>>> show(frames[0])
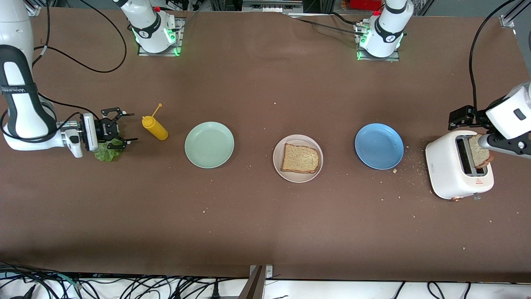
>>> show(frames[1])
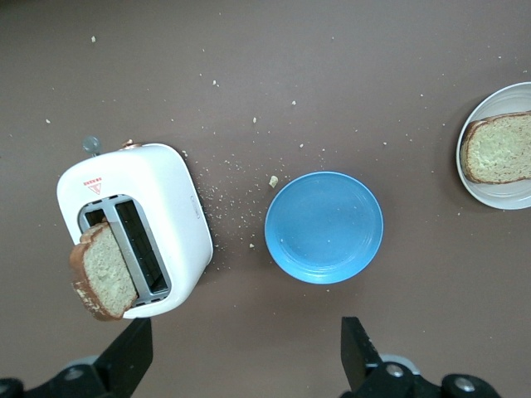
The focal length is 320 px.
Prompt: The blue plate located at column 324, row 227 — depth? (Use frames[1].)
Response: 55.6 cm.

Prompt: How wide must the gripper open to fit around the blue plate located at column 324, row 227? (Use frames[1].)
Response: 19.8 cm.

